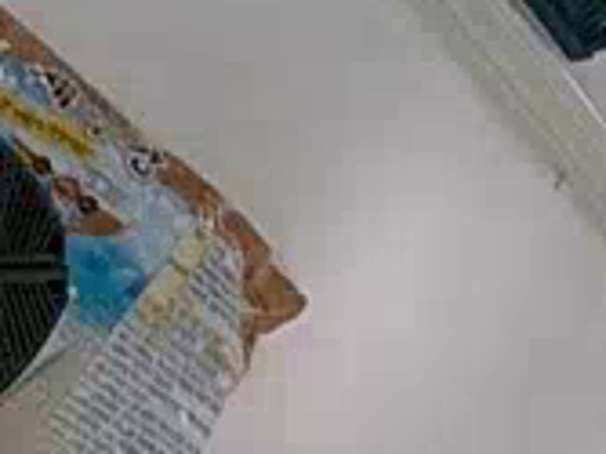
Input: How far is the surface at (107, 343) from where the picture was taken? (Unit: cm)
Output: 26
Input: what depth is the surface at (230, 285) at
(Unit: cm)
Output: 30
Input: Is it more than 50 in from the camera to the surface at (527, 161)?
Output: No
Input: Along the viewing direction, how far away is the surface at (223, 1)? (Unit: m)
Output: 0.37
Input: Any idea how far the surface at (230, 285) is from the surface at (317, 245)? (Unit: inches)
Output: 4
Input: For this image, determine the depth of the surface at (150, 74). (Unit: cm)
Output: 34
